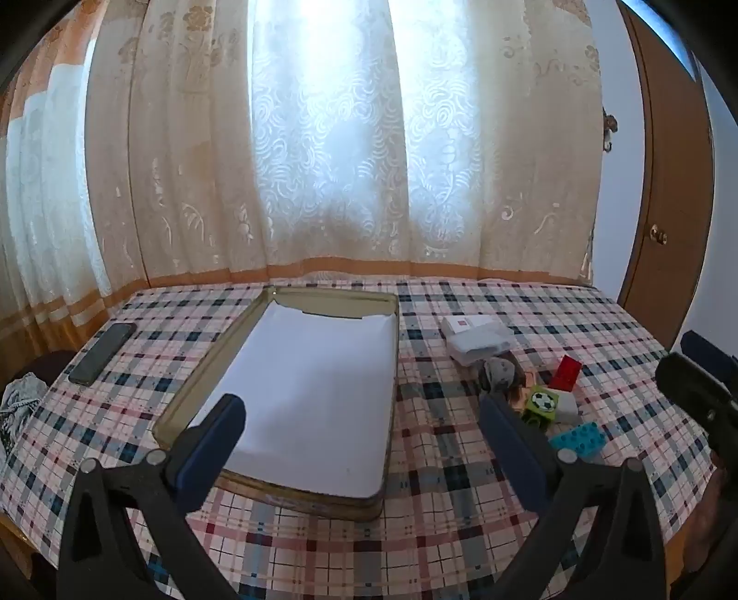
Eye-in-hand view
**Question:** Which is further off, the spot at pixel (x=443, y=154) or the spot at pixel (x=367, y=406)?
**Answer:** spot at pixel (x=443, y=154)

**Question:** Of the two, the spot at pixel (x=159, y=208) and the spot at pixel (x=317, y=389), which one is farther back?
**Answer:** spot at pixel (x=159, y=208)

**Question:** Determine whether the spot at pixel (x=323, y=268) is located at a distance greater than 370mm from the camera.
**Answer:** Yes

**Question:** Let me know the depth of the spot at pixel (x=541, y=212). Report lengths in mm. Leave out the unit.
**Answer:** 470

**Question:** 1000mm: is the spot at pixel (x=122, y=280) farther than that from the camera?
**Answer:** No

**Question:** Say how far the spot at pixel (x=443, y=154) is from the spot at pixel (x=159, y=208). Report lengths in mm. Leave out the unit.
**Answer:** 559

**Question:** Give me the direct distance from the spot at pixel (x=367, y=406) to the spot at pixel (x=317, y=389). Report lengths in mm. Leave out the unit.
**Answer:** 59

